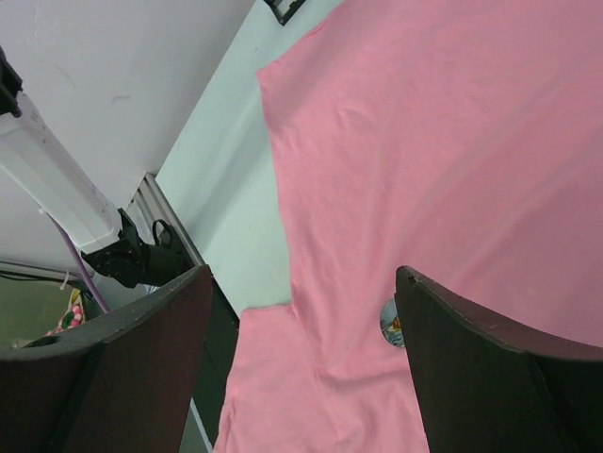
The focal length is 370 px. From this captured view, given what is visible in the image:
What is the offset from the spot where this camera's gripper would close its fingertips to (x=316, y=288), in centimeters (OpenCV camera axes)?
(1.2, 4.7, 25.1)

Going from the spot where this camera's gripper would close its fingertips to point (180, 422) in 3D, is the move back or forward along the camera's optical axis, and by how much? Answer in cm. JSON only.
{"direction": "back", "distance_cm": 3.8}

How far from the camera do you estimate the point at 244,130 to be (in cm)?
60.0

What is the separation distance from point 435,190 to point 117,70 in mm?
625

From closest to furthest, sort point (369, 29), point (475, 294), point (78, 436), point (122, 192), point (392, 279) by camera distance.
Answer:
point (78, 436)
point (475, 294)
point (392, 279)
point (369, 29)
point (122, 192)

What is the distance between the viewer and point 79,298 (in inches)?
32.76

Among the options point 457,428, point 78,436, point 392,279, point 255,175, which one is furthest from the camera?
point 255,175

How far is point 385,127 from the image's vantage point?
1.322 ft

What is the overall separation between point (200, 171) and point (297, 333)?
38.7 centimetres

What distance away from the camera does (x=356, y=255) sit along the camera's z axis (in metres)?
0.381

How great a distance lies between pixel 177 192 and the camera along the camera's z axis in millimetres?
704

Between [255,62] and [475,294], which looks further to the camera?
[255,62]

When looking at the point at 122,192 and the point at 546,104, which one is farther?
the point at 122,192

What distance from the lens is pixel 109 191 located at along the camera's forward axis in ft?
2.579

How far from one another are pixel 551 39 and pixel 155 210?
0.672 meters

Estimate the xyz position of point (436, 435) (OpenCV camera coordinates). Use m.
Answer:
(0.037, 0.058, 0.102)

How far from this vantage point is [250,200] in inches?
21.14

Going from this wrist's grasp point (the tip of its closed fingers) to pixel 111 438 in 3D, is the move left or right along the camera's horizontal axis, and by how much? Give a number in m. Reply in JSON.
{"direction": "left", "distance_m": 0.039}

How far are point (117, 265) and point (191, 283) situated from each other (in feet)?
1.451

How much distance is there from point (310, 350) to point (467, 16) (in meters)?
0.380

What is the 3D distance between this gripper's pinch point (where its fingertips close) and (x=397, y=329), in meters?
0.206

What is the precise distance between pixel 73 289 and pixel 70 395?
936 mm

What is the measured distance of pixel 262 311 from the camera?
44.6cm

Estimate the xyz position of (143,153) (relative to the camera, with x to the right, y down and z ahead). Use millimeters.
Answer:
(-344, -160, 778)

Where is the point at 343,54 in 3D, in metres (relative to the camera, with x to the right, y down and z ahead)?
(0.050, -0.230, 0.484)

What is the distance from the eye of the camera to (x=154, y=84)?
71.7 centimetres

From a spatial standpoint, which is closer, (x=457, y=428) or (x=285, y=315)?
(x=457, y=428)
